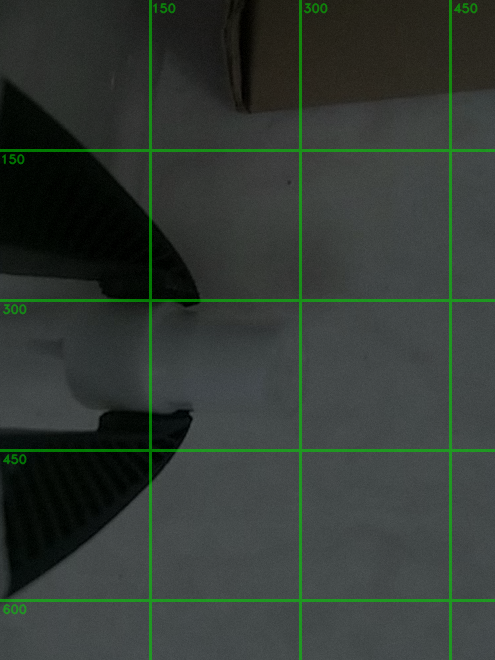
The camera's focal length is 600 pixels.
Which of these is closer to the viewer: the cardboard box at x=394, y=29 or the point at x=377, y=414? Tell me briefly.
The cardboard box at x=394, y=29, it seems.
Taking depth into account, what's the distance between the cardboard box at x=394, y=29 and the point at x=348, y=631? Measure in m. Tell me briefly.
Approximately 0.136 m.
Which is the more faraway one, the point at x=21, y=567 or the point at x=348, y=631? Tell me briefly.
The point at x=348, y=631, by depth.
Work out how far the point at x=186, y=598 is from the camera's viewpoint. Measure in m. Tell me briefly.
About 0.143 m from the camera.
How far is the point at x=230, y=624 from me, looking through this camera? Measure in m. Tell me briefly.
Looks like 0.145 m.
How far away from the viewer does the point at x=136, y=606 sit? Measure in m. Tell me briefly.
It's about 0.142 m away.
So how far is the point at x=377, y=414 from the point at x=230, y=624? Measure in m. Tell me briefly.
Just about 0.065 m.
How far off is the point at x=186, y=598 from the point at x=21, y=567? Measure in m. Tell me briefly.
About 0.068 m, straight-line.
